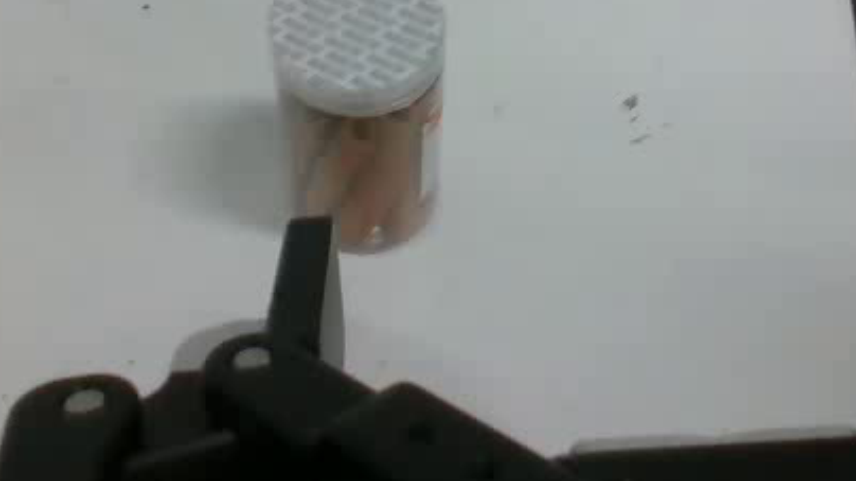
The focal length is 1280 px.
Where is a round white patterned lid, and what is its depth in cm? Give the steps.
Pixel: (354, 20)
Edges: (270, 34), (443, 34)
Size in pixels = 443 - 270 = 173 px
Physical size ≈ 6.1 cm
Depth = focal length × physical size / size in pixels = 1280 × 6.1 / 173 = 45.1 cm
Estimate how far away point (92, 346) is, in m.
0.501
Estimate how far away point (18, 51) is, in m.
0.583
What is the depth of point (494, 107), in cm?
57.2
